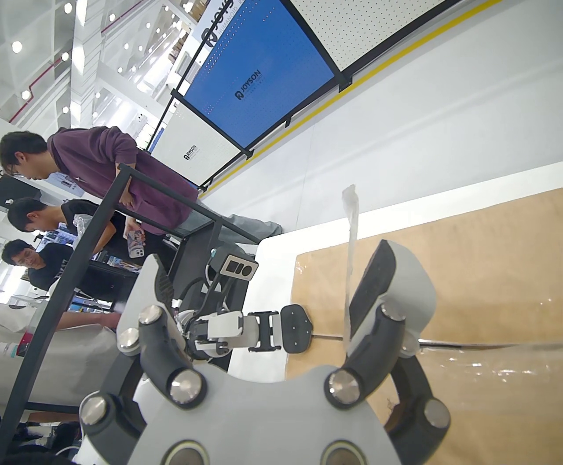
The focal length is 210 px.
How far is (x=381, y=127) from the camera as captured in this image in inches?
54.74

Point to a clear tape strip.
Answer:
[351,245]

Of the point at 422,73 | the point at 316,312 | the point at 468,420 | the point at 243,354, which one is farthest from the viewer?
the point at 422,73

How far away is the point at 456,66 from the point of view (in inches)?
44.93

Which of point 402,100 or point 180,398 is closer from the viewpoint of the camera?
point 180,398

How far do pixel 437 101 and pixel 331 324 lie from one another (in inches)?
61.55

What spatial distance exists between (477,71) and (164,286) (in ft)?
5.88

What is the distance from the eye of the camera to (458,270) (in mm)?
184

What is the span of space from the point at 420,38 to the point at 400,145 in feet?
3.58

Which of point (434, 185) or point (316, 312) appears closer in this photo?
point (316, 312)

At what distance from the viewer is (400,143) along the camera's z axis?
124.1 cm

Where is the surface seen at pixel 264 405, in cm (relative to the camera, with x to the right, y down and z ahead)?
(-0.3, 4.5, 5.6)

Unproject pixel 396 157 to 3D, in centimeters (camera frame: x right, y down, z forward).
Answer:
(73.0, -45.9, 121.9)

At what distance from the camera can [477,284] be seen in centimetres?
16.9

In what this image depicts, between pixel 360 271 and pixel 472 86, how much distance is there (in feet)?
5.00

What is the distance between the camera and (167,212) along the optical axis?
2.944 ft

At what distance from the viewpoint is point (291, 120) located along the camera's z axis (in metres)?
2.35

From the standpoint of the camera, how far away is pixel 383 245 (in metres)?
0.10
